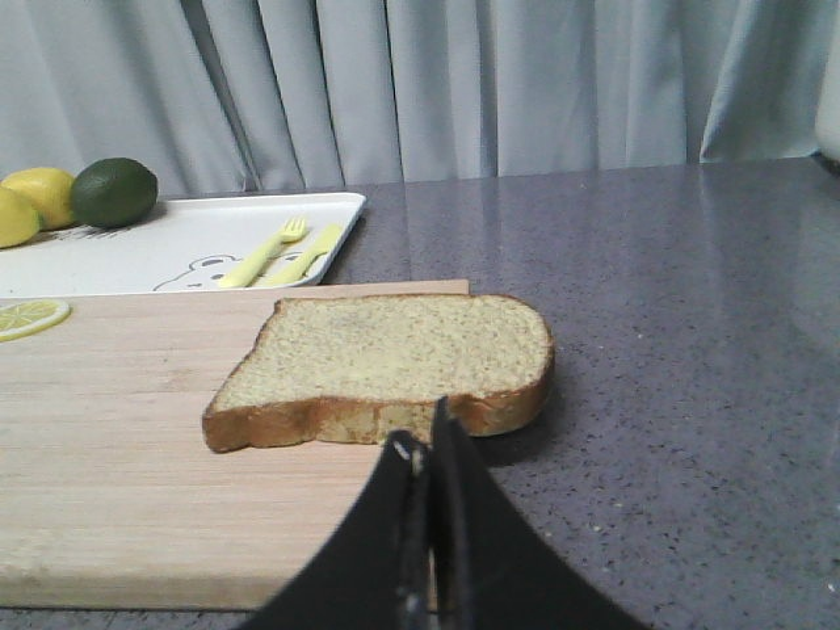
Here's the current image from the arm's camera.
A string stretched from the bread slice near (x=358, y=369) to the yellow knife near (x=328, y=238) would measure 30.0 cm.
